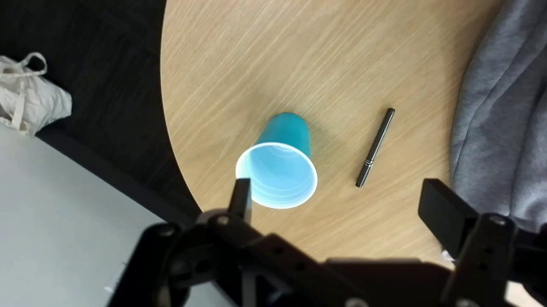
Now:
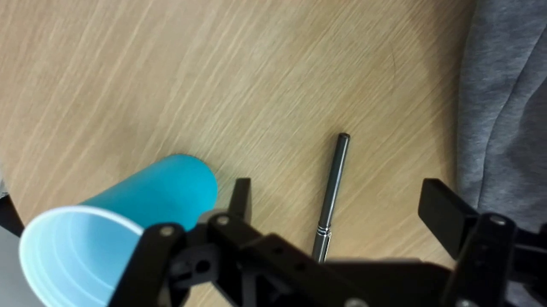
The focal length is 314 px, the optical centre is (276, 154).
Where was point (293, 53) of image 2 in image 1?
[370, 60]
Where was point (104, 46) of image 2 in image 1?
[254, 45]
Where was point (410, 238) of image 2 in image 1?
[418, 170]
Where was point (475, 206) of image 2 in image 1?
[458, 154]
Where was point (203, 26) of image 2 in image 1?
[319, 40]
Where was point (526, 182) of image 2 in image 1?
[487, 142]
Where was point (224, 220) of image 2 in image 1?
on the gripper
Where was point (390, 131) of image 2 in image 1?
[418, 109]
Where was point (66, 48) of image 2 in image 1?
[229, 44]
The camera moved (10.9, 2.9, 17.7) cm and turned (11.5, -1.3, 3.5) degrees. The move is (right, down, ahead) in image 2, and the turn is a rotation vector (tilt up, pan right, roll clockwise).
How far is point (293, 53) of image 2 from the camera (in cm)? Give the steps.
In image 1: (370, 60)
Lens distortion: small
Corrected for the turn = (370, 60) rotated by (-11.5, 1.3, -3.5) degrees = (370, 120)
Shift in x = 370 - 293 = 77 px
Pixels from centre = 370 - 276 = 94 px
Depth = (focal length × move right - pixels from centre × move ahead) / shift = (314 × 10.9 - 94 × 17.7) / 77 = (3422.6 - 1663.8) / 77 = 1758.8 / 77 = 22.8 cm
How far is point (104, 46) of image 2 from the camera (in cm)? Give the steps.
In image 1: (254, 45)
Lens distortion: small
Corrected for the turn = (254, 45) rotated by (-11.5, 1.3, -3.5) degrees = (258, 113)
Shift in x = 258 - 104 = 154 px
Pixels from centre = 258 - 276 = -18 px
Depth = (focal length × move right - pixels from centre × move ahead) / shift = (314 × 10.9 - (-18) × 17.7) / 154 = (3422.6 - (-318.6)) / 154 = 3741.2 / 154 = 24.3 cm
